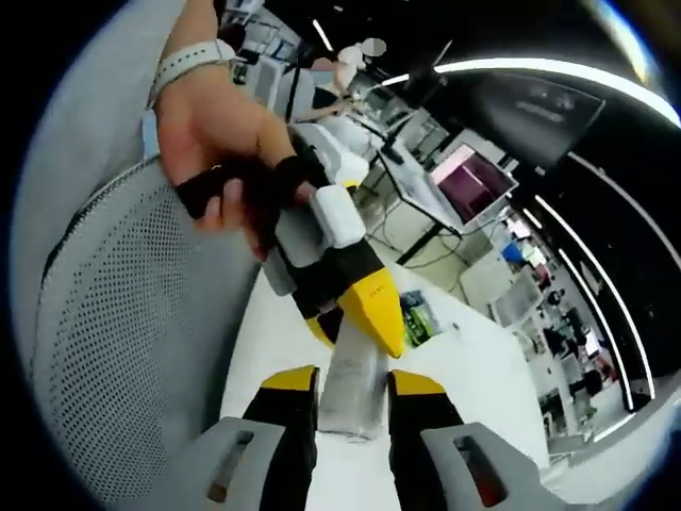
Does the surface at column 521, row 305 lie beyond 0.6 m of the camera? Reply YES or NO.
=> YES
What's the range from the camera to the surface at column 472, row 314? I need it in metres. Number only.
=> 0.642
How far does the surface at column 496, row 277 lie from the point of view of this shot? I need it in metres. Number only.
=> 2.274
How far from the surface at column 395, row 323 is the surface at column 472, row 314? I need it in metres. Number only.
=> 0.651
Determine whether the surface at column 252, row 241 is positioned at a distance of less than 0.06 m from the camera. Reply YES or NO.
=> NO
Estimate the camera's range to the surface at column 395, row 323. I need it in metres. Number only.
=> 0.115
